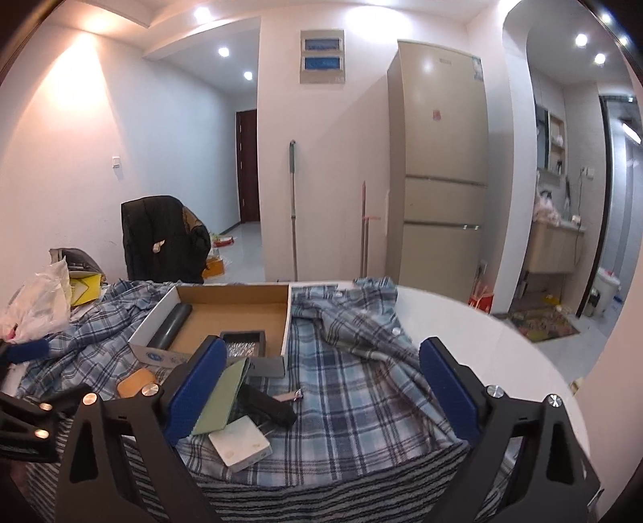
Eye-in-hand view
how much farther is the surface at <219, 229> compared to the surface at <298, 316>

3267 millimeters.

distance camera the surface at <418, 411>

220 millimeters.

What's the camera's distance to the surface at <192, 152>?

2671 millimeters.

How far is it from the surface at <322, 162> over to the surface at <219, 229>?

2635 millimeters.

I wonder if the surface at <422, 167> is further away from the camera than the surface at <322, 162>.

No.

Estimate depth: the surface at <301, 362>.

320 millimeters.

